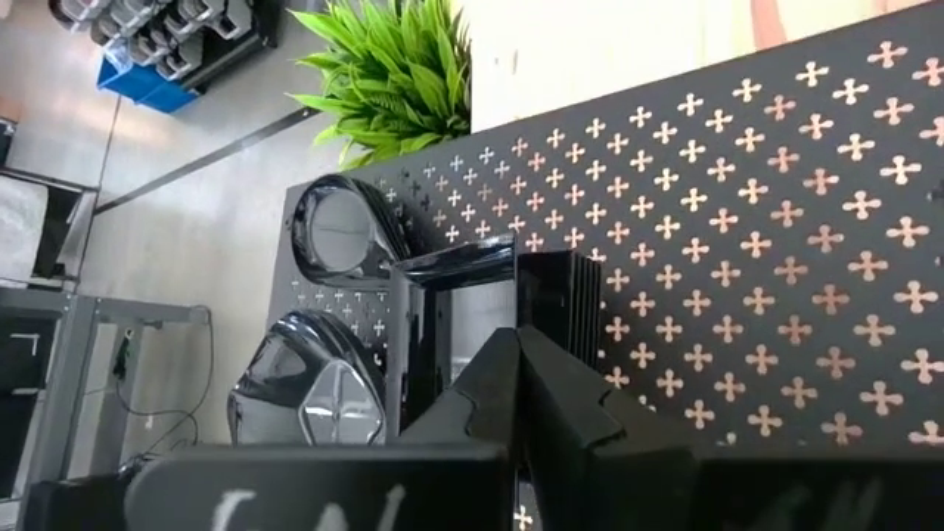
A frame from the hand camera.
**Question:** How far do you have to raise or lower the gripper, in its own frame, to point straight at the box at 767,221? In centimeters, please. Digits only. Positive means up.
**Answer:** 2.2

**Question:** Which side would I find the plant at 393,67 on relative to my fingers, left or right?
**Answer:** left

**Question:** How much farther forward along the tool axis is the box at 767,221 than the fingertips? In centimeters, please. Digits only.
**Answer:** 3.8

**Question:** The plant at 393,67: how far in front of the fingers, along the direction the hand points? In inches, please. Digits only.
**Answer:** 7.4

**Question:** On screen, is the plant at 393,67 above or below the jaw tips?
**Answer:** above

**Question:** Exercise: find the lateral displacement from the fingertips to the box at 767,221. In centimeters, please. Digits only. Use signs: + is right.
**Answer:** 7.4

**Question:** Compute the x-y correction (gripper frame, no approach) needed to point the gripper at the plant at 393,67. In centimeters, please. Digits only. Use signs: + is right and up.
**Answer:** [-5.6, 7.1]

